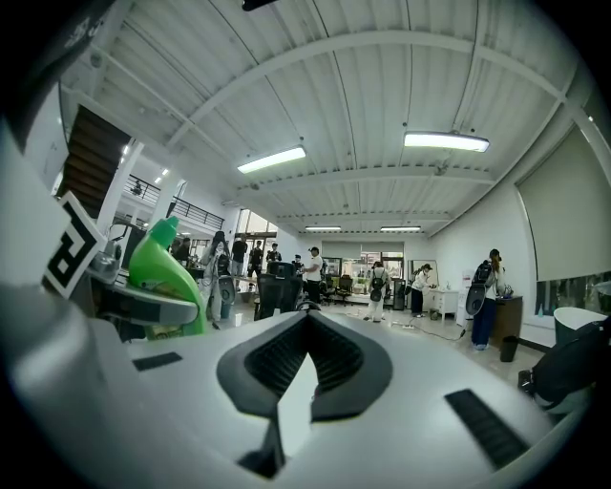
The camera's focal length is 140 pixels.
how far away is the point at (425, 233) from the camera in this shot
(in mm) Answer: 4410
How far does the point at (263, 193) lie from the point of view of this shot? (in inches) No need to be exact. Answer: 123
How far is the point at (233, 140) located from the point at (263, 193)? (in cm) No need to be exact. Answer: 135
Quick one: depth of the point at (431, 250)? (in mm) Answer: 4224
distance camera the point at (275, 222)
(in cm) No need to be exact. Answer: 485
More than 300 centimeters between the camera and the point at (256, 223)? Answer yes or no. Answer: Yes
